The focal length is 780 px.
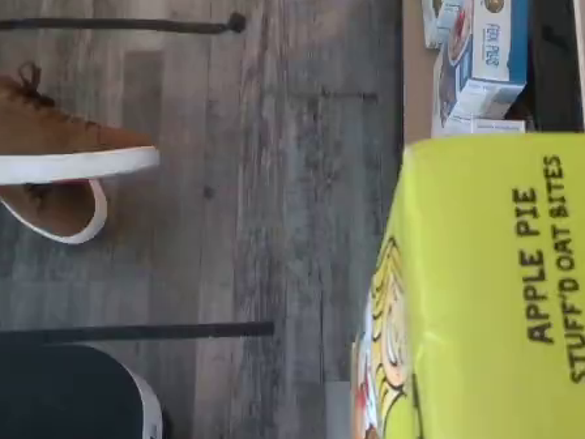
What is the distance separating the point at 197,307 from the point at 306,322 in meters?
0.147

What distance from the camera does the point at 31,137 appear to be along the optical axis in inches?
36.92

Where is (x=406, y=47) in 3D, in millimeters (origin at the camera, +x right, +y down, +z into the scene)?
(159, -238, 1105)

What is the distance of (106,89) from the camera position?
3.864ft

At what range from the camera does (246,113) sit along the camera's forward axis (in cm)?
116.1

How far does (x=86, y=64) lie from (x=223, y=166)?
0.851 ft

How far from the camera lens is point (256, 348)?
1.042 m

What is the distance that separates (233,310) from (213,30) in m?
0.431

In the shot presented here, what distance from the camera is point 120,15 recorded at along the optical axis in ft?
4.002

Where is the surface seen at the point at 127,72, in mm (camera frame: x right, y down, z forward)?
(-241, -214, 1187)

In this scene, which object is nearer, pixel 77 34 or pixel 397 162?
pixel 397 162

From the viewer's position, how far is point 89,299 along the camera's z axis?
1069mm

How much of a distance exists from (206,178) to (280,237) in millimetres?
136

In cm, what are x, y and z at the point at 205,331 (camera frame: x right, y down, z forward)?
(-11.6, 14.9, 105.2)

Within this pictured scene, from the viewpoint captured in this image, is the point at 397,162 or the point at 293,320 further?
the point at 397,162

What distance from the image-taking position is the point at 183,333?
3.450 ft

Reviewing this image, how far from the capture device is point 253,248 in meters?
1.090

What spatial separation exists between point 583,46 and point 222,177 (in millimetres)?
794

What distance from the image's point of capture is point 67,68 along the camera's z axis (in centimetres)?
119.0

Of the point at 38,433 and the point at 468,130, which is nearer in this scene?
the point at 38,433

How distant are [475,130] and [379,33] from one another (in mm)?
400

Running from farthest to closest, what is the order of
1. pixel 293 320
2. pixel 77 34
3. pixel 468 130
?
pixel 77 34
pixel 293 320
pixel 468 130

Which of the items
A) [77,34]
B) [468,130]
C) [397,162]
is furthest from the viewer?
[77,34]
